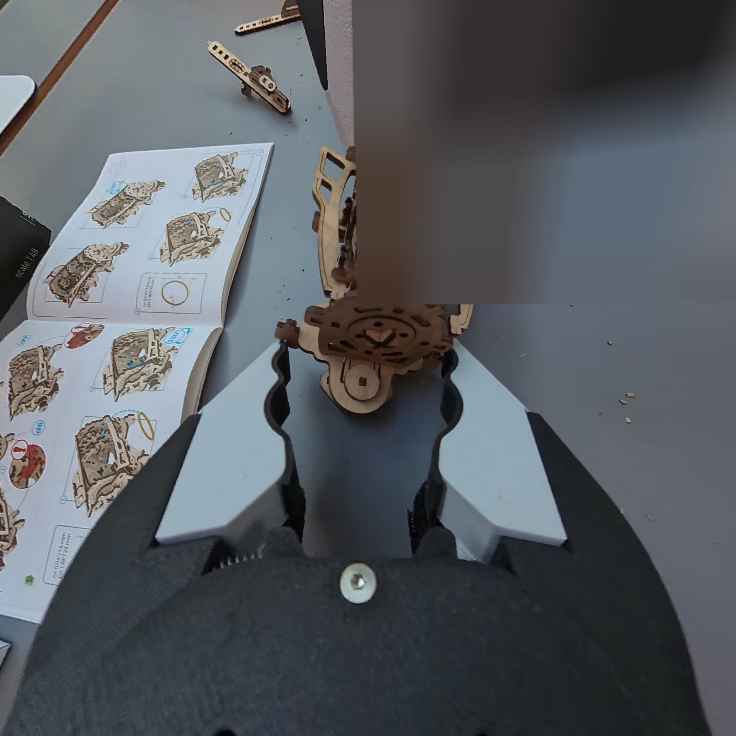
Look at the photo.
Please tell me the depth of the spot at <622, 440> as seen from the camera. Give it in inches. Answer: 5.3 in.
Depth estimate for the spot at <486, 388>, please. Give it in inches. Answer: 3.9 in.
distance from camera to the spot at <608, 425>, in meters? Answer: 0.139 m.
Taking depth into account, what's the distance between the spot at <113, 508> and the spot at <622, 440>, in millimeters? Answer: 180 mm.
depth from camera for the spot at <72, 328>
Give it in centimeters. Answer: 19.2 cm.
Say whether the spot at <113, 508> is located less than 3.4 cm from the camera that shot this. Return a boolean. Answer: False
